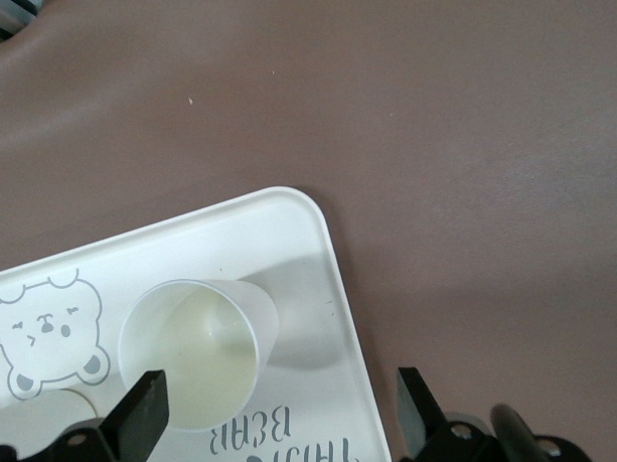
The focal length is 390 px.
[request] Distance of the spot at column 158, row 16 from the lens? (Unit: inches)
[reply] It's roughly 11.5 inches from the lens.
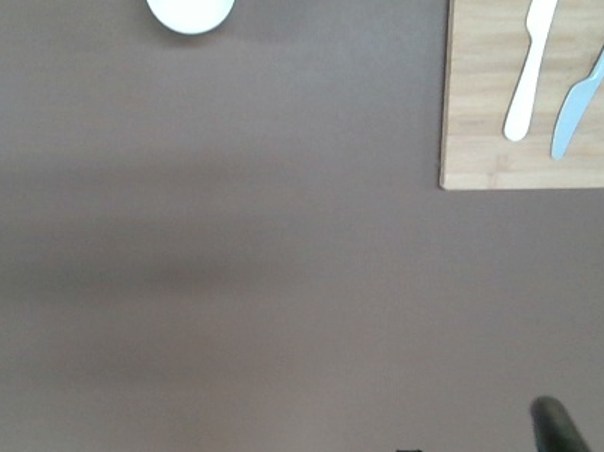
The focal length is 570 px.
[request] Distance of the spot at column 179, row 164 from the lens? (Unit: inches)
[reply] It's roughly 22.7 inches from the lens.
